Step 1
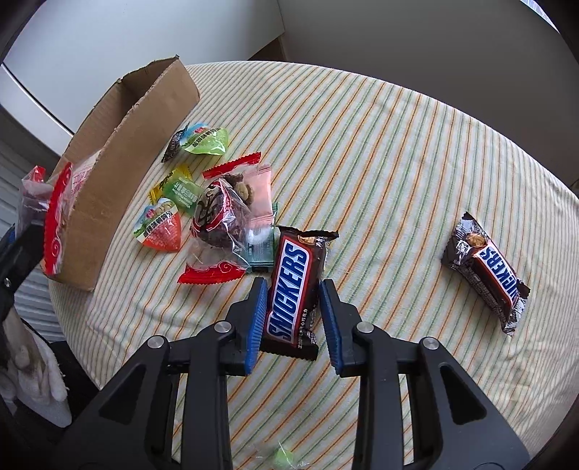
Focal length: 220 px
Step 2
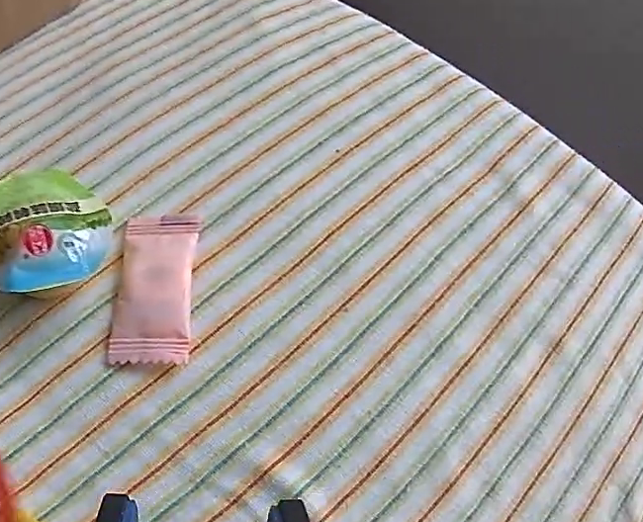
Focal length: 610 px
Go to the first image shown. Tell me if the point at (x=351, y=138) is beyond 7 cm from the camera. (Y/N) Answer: Y
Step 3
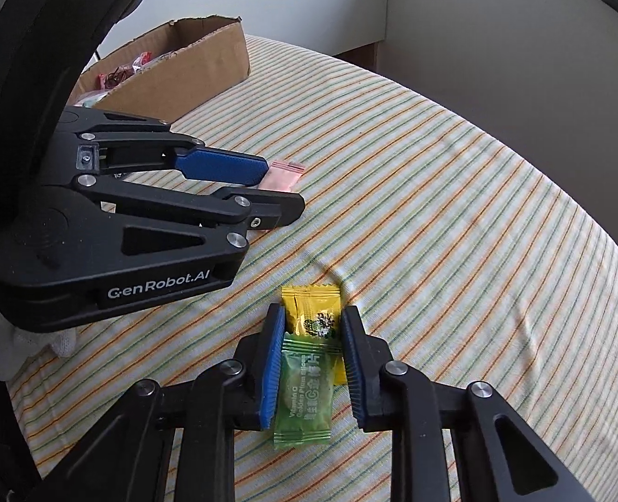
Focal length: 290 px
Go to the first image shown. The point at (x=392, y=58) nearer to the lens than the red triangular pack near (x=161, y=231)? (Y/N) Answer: N
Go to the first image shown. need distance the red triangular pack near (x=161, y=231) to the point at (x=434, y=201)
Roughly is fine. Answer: ~20 cm
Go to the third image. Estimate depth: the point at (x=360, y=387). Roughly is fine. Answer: ~8 cm
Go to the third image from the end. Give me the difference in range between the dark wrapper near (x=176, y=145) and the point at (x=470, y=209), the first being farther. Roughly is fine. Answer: ~5 cm
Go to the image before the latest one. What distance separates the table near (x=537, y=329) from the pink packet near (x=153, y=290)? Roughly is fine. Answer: ~12 cm
